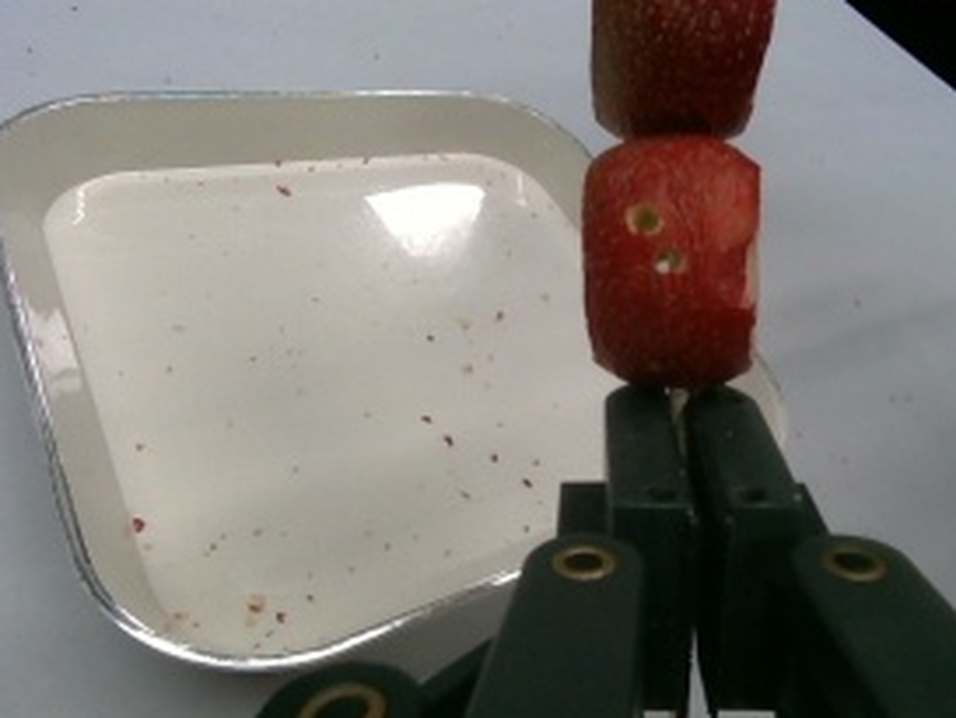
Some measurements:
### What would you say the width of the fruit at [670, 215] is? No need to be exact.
0.02 meters.

